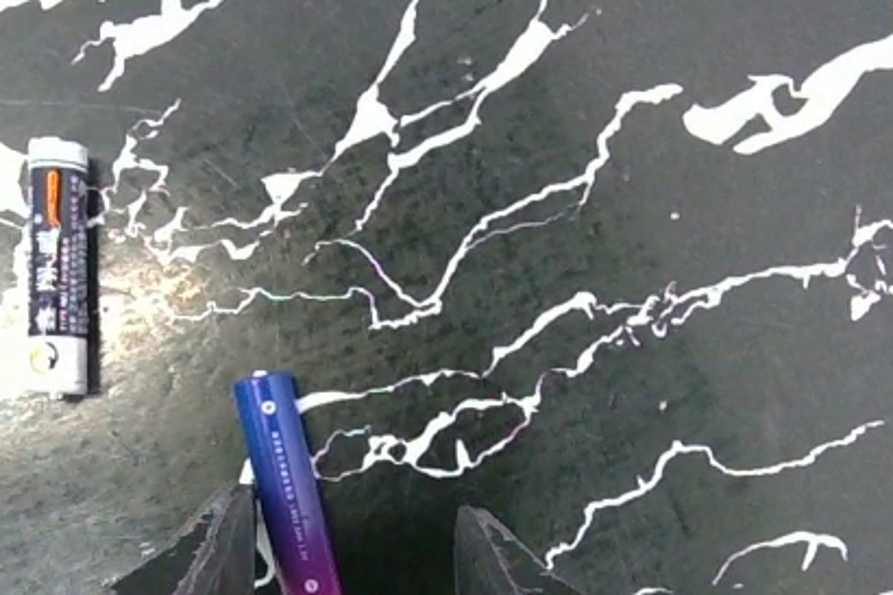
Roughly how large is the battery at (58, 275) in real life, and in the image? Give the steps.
True span: about 4.2 cm
Endpoints: (57, 395), (60, 140)
Apparent span = sqrt((60 - 57)^2 + (395 - 140)^2) = 255 px
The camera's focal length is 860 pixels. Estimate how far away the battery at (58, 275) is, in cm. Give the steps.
Distance from the camera = focal length * true span / apparent span = 860 * 4.2 / 255 = 14.2 cm
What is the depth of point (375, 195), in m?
0.156
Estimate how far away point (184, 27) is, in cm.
15.2
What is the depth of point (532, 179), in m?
0.159
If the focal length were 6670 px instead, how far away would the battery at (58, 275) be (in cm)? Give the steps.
Distance from the camera = focal length * true span / apparent span = 6670 * 4.2 / 255 = 109.9 cm
